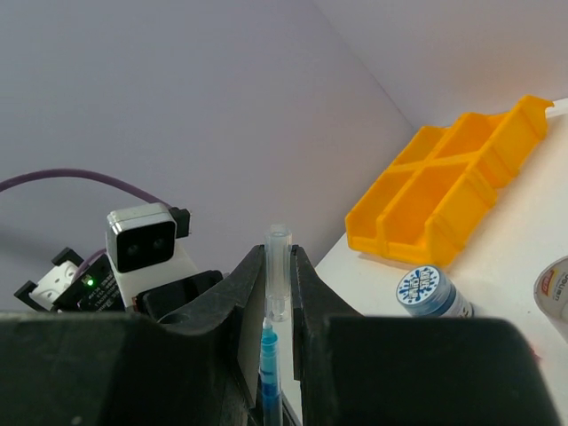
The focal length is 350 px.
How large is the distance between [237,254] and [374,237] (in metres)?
0.31

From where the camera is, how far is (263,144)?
0.82 meters

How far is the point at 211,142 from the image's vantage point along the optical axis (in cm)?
78.2

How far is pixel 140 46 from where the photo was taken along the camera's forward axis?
0.72 m

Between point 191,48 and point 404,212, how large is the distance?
0.57 meters

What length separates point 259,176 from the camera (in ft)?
2.69

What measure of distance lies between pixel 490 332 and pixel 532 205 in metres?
0.54

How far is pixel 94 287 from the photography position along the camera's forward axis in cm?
28.1

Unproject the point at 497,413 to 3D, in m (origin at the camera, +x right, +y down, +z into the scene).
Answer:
(0.017, 0.017, 0.029)

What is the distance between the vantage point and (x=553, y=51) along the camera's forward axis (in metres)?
0.55

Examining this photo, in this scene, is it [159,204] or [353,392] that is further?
[159,204]

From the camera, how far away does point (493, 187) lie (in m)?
0.54

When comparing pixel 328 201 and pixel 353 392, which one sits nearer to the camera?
pixel 353 392

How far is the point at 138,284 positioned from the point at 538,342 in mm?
375

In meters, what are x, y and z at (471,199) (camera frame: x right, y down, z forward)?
(0.266, -0.017, 0.513)

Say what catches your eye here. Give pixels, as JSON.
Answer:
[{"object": "clear cap", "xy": [278, 238]}]

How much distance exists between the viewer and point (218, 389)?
0.06 metres

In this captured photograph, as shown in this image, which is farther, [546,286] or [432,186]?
[432,186]
